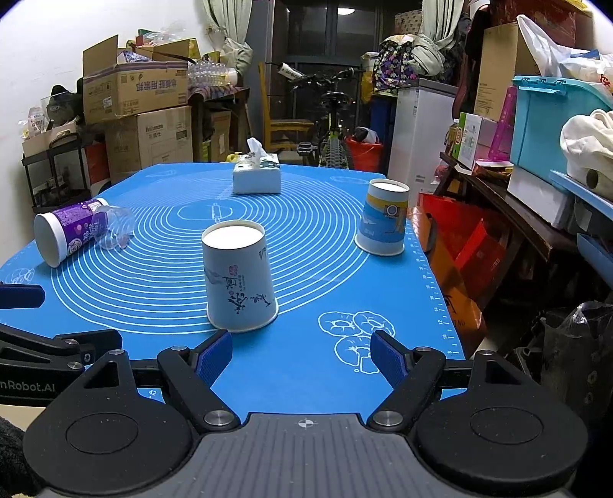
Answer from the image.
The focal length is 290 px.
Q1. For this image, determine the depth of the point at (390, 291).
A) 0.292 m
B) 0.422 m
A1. A

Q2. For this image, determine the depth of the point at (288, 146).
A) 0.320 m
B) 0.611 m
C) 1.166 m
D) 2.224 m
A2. D

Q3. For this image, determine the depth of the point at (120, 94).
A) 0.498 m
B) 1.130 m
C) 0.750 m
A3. C

